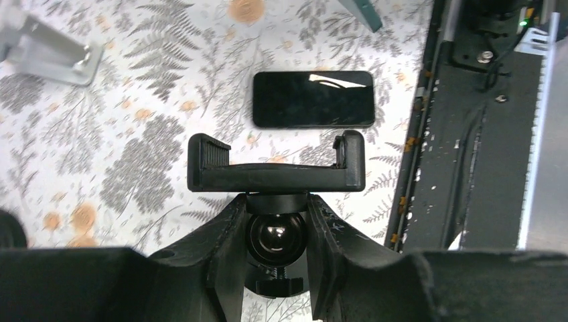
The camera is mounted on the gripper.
I'd like the real length of the black phone, please.
1. 1 inch 2. 6 inches 3. 2 inches 4. 3 inches
Answer: 2
